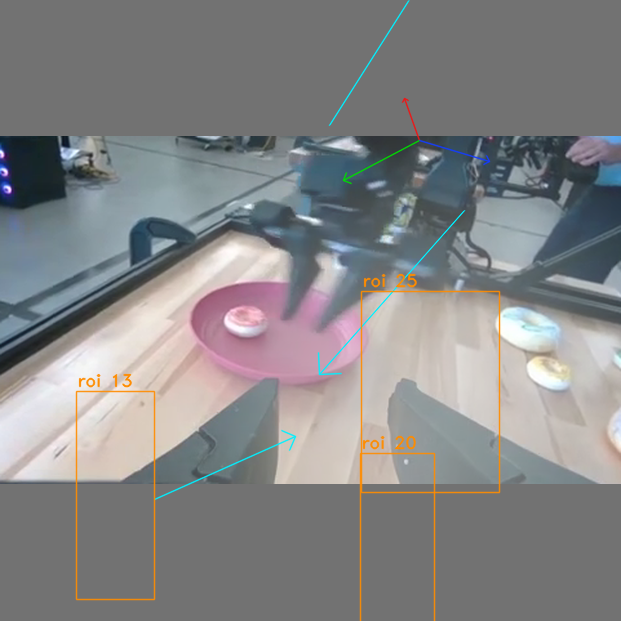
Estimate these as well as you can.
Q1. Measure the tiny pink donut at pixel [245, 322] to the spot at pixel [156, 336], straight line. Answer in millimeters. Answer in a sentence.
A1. The distance is about 99 mm.

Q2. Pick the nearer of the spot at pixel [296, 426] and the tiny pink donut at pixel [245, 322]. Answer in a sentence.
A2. The spot at pixel [296, 426] is closest.

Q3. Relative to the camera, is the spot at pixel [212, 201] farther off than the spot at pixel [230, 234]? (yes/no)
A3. Yes.

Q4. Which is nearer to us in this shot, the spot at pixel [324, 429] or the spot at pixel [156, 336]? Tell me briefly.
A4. Closer: the spot at pixel [324, 429]

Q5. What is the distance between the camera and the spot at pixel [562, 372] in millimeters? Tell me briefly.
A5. About 487 mm from the camera.

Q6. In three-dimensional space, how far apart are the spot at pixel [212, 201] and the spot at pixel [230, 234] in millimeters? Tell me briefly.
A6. Roughly 3675 mm in a straight line.

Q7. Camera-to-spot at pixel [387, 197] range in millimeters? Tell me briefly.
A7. Somewhere near 345 mm.

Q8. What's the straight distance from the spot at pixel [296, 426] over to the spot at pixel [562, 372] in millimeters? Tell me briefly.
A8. About 331 mm apart.

